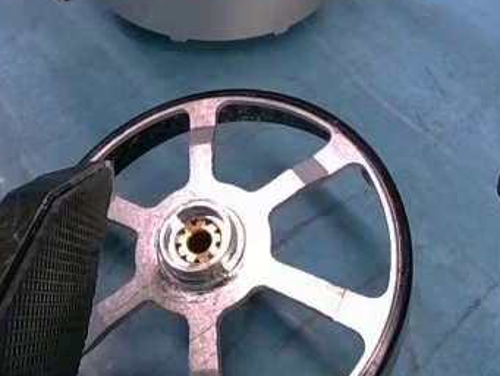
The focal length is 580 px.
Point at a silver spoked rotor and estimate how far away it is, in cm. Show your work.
Pixel: (206, 260)
Edge pixels: (136, 274), (408, 294)
Size in pixels = sqrt((408 - 136)^2 + (294 - 274)^2) = 273 px
True size: about 5.6 cm
Depth = focal length * true size / size in pixels = 580 * 5.6 / 273 = 11.9 cm
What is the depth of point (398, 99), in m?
0.196
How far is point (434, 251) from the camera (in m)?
0.155
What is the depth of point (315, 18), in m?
0.226
